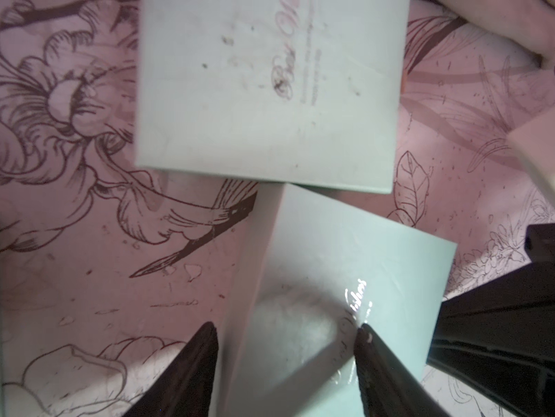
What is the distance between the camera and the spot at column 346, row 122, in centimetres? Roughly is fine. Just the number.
8

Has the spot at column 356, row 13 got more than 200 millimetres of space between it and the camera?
No.

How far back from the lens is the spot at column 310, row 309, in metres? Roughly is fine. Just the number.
0.09

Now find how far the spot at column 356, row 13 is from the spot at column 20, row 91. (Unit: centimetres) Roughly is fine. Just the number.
12

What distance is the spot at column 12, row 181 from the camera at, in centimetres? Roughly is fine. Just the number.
9

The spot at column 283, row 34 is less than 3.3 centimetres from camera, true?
No.

